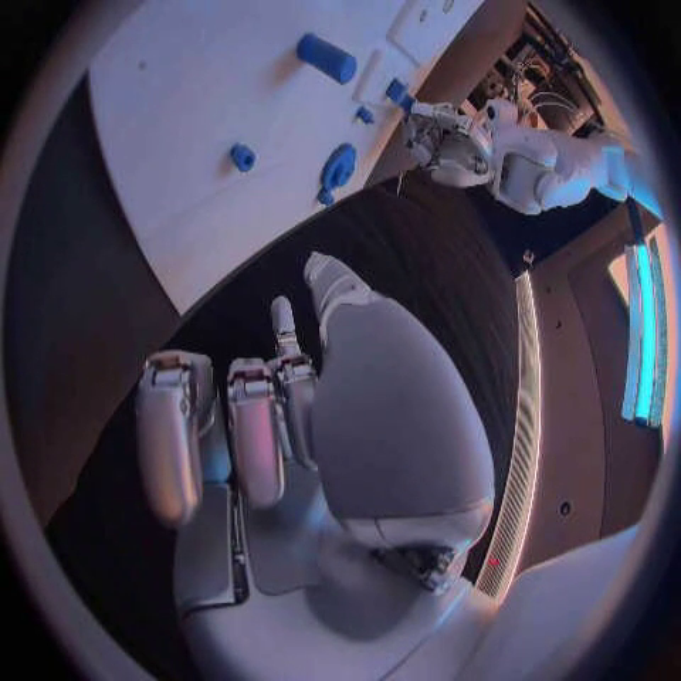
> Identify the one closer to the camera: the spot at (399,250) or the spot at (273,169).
Of the two, the spot at (399,250) and the spot at (273,169), the one nearest the camera is the spot at (273,169).
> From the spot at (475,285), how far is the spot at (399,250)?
The segment joining the spot at (475,285) and the spot at (399,250) has a length of 31 in.
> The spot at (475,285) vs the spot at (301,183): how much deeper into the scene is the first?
The extra depth of the spot at (475,285) over the spot at (301,183) is 40 in.
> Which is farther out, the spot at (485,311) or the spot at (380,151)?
Of the spot at (485,311) and the spot at (380,151), the camera is farther from the spot at (485,311).
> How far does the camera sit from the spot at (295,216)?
The photo places the spot at (295,216) at a depth of 10 in.
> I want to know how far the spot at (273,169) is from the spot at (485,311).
The estimated distance from the spot at (485,311) to the spot at (273,169) is 63 in.
